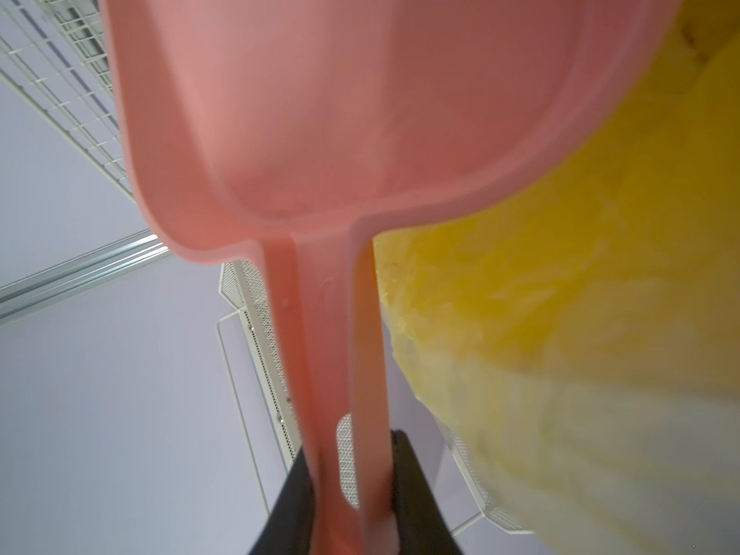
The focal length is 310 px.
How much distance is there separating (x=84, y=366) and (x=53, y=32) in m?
0.367

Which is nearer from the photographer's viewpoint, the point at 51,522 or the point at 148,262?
the point at 51,522

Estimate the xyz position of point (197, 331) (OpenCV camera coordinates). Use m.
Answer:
(-0.239, 0.069, 0.424)

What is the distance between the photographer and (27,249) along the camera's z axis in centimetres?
39.8

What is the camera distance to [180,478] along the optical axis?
14.18 inches

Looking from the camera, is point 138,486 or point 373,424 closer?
point 373,424

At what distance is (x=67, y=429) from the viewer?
382 millimetres

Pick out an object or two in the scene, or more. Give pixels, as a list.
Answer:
- pink dustpan [355, 120]

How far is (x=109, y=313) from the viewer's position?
438 mm

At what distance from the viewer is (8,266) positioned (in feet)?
1.326

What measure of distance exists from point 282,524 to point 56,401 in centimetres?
52.7

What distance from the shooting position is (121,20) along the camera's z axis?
9.6 centimetres

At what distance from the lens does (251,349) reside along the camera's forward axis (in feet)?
1.293

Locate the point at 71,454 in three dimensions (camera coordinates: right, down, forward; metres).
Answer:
(-0.369, 0.205, 0.372)

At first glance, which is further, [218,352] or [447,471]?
[218,352]

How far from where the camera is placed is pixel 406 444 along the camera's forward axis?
8.7 cm

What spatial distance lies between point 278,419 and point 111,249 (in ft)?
1.143

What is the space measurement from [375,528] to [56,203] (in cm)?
50.8
